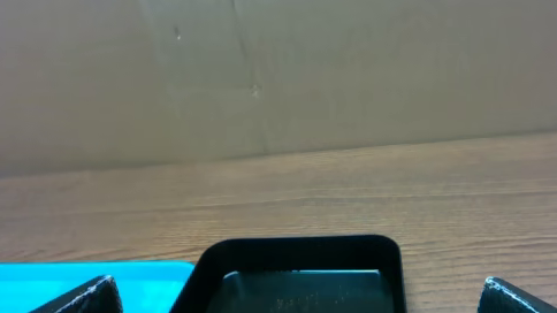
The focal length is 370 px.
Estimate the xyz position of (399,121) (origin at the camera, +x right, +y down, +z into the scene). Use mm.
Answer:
(197, -57, 595)

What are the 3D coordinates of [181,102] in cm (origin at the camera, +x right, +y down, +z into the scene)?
(-16.7, -9.3, 65.7)

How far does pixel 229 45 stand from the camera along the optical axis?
0.591 metres

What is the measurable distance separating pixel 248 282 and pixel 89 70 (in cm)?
50.3

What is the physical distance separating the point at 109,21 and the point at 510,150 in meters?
0.648

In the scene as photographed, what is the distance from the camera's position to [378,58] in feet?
1.820

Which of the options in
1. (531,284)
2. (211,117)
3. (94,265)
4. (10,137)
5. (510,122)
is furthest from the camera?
(10,137)

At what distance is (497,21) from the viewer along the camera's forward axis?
0.499m

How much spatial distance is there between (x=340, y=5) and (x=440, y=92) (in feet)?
0.660

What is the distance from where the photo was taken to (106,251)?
47.9cm

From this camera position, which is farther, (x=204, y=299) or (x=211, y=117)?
(x=211, y=117)

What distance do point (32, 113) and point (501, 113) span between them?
0.838m

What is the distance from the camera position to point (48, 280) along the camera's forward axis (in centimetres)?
43.4

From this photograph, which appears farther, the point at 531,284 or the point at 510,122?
the point at 510,122

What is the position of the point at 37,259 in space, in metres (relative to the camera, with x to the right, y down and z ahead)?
(-0.311, 0.133, 0.494)

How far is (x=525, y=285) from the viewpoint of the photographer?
0.993ft

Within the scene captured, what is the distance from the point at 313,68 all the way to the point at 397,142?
18.5 cm

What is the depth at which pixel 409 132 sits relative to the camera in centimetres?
60.1

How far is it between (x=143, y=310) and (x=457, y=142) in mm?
496

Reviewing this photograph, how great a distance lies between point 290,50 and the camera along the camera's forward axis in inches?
22.65

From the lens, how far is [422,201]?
446 mm

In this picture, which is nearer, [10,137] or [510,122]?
[510,122]

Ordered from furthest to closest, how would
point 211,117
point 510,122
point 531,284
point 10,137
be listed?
point 10,137 > point 211,117 > point 510,122 > point 531,284
